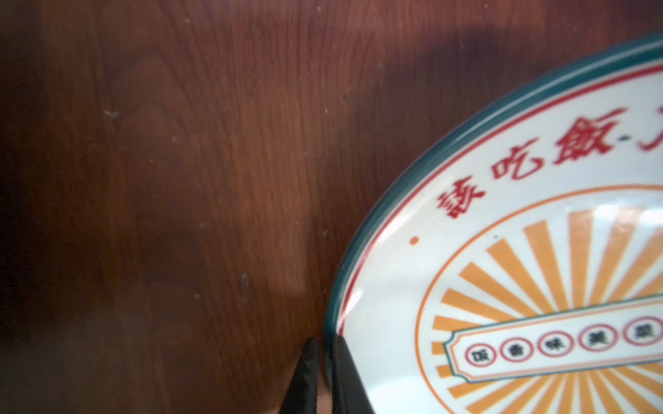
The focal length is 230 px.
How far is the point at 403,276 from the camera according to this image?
97 mm

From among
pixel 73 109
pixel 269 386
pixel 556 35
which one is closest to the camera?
pixel 73 109

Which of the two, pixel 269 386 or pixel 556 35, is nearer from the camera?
pixel 269 386

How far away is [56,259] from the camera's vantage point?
0.265 ft

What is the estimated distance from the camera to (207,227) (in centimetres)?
9.1

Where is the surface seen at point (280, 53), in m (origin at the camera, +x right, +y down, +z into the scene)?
(-0.018, -0.060, 0.092)

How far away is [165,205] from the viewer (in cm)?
8.7

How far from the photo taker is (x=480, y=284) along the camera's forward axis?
0.097m

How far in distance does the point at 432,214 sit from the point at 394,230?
1.5cm

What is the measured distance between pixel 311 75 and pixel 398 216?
6.4cm

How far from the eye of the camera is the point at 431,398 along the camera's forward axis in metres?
0.112

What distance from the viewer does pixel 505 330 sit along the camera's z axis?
0.336 feet

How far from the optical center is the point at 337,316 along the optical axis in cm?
9.3

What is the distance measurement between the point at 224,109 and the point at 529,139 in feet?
0.350

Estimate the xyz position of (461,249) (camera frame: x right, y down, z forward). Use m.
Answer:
(0.054, 0.013, 0.093)

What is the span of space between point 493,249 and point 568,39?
127 mm

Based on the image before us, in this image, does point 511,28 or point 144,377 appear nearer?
point 144,377

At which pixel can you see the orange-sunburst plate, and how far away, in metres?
(520,258), 0.093 metres
